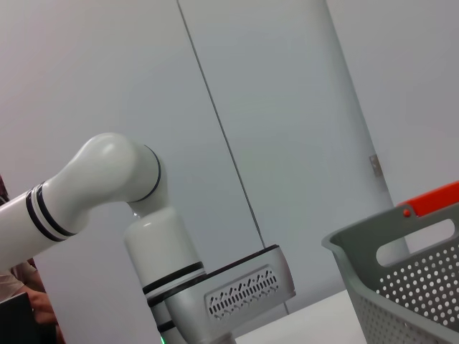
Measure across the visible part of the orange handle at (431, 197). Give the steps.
True size ≈ 2.4 cm
Edges: (429, 191), (437, 210)
Size in pixels = √((437 - 429)² + (210 - 191)²) = 21 px
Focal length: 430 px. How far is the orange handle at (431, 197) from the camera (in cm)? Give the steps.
Depth = focal length × true size / size in pixels = 430 × 2.4 / 21 = 49.1 cm
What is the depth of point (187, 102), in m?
0.795
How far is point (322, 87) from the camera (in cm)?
83.0
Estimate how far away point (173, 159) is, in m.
0.802
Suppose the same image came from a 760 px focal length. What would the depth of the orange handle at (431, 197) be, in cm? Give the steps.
Depth = focal length × true size / size in pixels = 760 × 2.4 / 21 = 86.9 cm
